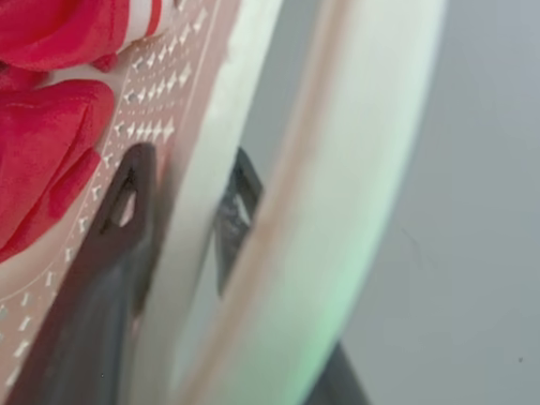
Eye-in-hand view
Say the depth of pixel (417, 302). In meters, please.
0.329
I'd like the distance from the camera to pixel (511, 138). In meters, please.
0.352
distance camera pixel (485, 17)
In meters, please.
0.345
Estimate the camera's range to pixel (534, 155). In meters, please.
0.356
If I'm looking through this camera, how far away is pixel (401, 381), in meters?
0.324
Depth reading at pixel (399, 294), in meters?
0.325
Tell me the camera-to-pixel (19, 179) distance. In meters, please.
0.196
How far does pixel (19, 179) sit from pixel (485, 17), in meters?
0.297
